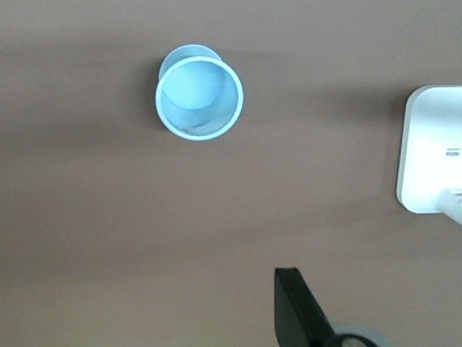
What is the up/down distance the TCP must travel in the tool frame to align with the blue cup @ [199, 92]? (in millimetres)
Nudge it 23 mm up.
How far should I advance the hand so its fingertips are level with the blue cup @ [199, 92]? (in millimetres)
425 mm.
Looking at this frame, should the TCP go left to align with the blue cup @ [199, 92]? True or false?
False.
